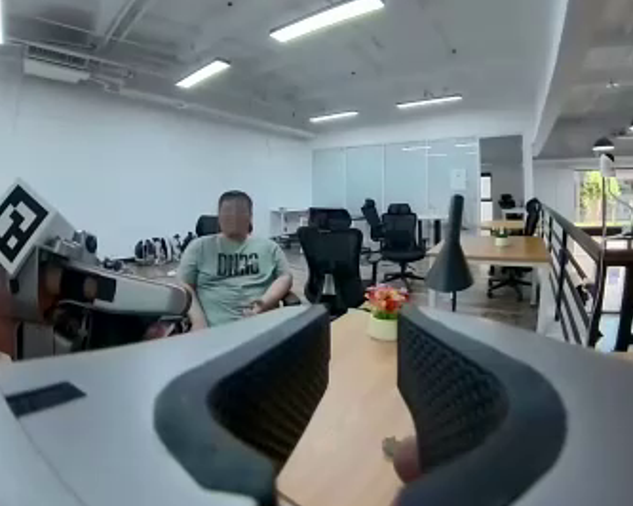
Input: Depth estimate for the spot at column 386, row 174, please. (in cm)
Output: I'd estimate 544.7 cm.
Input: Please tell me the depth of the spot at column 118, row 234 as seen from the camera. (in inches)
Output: 175.7 in or so.
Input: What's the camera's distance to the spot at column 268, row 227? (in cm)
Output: The camera is 634.8 cm from the spot at column 268, row 227.
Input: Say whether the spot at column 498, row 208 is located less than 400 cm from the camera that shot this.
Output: No
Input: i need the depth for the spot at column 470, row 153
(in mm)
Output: Looks like 4666 mm.
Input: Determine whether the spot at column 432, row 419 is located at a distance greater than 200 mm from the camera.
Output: No
